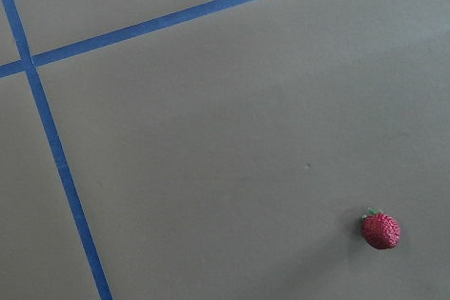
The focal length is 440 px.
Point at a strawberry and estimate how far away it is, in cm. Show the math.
Location: (380, 230)
Edges: (371, 245), (388, 216)
Apparent size = √((388 − 371)² + (245 − 216)²) = 34 px
Physical size ≈ 2.9 cm
Distance = focal length × physical size ÷ apparent size = 440 × 2.9 ÷ 34 = 37.5 cm
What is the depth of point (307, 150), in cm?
39.1
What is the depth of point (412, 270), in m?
0.402
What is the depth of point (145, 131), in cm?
38.4
